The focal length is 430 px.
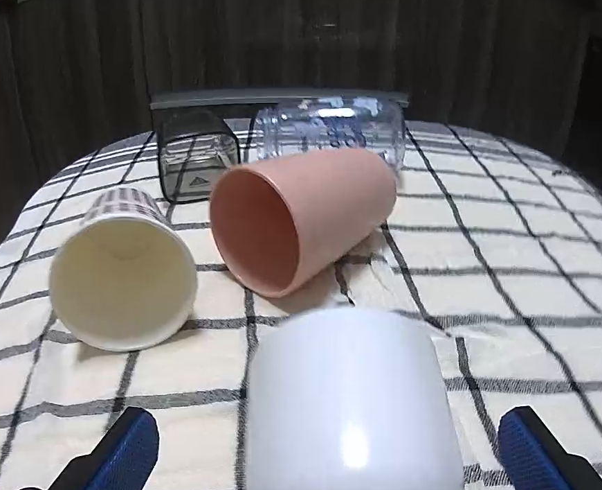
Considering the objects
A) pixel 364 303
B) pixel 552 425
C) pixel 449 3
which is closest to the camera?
pixel 552 425

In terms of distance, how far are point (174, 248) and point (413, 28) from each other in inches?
32.69

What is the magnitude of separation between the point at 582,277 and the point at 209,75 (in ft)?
2.82

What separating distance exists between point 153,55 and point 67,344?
847mm

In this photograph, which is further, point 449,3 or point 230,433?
point 449,3

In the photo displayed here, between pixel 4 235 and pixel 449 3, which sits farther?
pixel 4 235

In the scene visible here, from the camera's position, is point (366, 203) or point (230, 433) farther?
point (366, 203)

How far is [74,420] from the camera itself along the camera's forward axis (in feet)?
0.54

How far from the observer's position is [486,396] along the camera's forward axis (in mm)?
176

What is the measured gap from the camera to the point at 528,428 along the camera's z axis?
87 mm

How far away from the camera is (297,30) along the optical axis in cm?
83.2

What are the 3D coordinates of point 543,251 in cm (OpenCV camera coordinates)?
(18.1, 0.1, 28.2)

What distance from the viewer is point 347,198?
0.24 m

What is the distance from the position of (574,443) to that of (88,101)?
1.11 meters

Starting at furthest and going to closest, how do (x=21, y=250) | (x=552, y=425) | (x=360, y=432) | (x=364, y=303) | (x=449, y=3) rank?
1. (x=449, y=3)
2. (x=21, y=250)
3. (x=364, y=303)
4. (x=552, y=425)
5. (x=360, y=432)

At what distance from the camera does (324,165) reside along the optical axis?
0.24 m

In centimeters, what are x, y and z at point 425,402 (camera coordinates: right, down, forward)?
(3.4, 4.3, 10.8)

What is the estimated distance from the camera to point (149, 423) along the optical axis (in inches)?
3.97

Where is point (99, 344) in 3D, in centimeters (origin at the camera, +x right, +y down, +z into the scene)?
(-10.4, 4.8, 19.7)

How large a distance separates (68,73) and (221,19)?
0.41 metres

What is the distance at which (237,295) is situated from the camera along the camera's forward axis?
24.3 centimetres

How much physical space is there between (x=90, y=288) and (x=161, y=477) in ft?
0.31

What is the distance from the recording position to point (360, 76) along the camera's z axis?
0.88 metres
